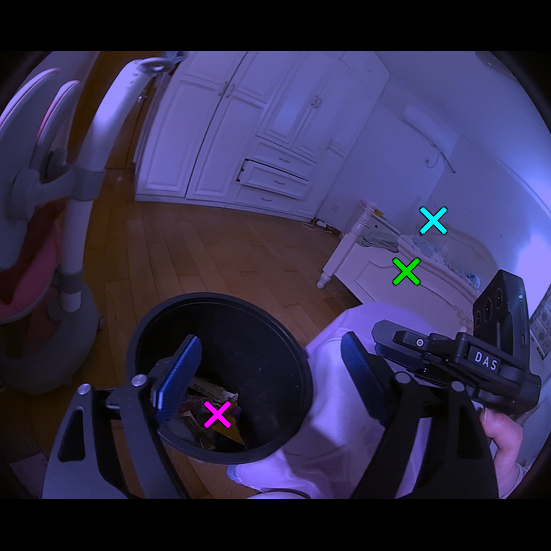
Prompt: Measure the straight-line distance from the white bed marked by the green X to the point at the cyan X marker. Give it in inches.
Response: 87 inches

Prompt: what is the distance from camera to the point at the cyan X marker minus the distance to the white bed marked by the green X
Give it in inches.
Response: 51 inches

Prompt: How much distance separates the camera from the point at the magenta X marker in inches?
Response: 14 inches

